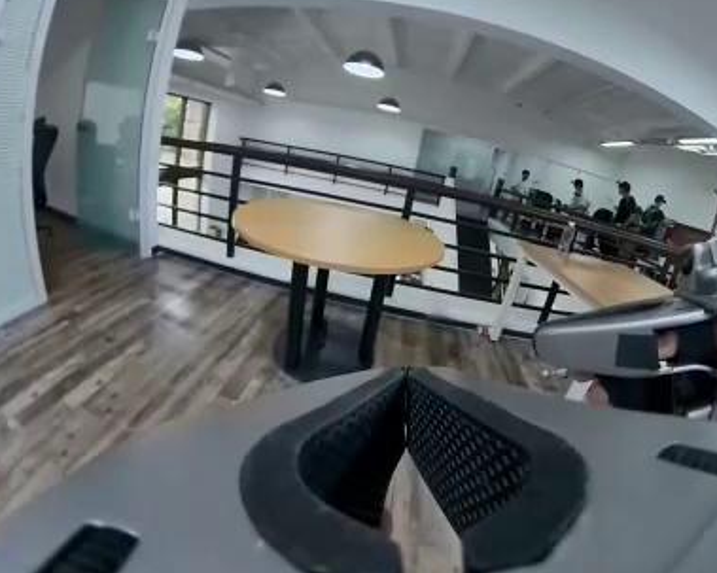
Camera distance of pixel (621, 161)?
4.44 m.

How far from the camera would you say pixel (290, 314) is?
1.34 m.

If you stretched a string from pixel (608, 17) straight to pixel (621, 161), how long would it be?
5.54 m.

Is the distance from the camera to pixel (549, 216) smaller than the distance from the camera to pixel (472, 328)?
Yes.

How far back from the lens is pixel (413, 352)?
1.75 m.

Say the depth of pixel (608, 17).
0.96 m.

